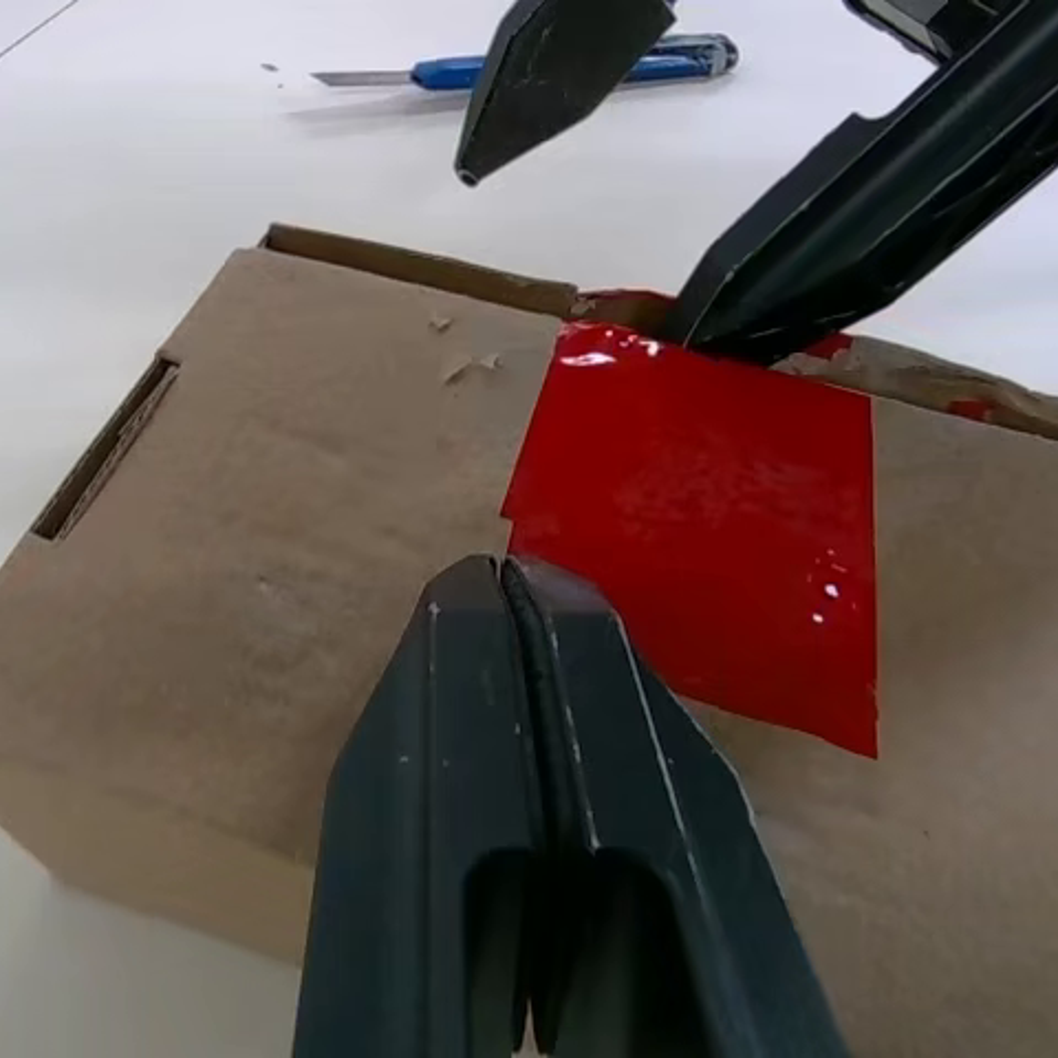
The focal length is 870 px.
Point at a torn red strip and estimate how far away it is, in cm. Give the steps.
Pixel: (693, 483)
Opposite edges: (514, 478), (873, 577)
Apparent span = √((873 − 514)² + (577 − 478)²) = 372 px
Actual span ≈ 4.7 cm
Distance = focal length × actual span ÷ apparent span = 870 × 4.7 ÷ 372 = 11.0 cm
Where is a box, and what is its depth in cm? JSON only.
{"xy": [144, 699], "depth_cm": 9.5}
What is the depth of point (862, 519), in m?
0.114
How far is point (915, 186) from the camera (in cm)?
11.8
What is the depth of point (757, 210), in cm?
13.0
